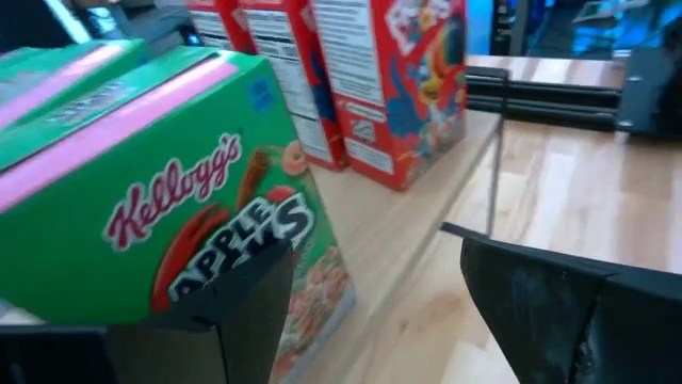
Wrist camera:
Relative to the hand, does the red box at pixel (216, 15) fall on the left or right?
left
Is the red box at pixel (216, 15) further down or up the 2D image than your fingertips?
up
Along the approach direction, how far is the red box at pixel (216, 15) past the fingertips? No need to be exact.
around 123 mm
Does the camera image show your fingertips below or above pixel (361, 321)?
above
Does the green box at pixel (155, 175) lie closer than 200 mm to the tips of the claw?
yes
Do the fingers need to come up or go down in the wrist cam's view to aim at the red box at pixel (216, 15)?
up
